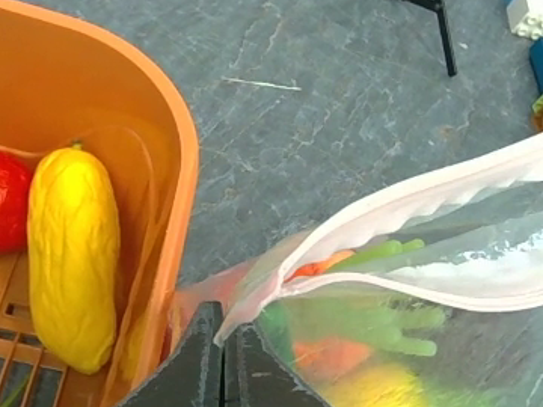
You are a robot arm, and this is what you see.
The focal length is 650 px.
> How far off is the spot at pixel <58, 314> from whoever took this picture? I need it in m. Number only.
0.333
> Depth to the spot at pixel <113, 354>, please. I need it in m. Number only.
0.341
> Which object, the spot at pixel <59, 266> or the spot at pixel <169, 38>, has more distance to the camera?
spot at pixel <169, 38>
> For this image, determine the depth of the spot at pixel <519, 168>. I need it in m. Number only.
0.164
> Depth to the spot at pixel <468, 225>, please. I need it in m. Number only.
0.163
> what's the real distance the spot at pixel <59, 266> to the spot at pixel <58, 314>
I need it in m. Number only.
0.025
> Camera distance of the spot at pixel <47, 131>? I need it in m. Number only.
0.361
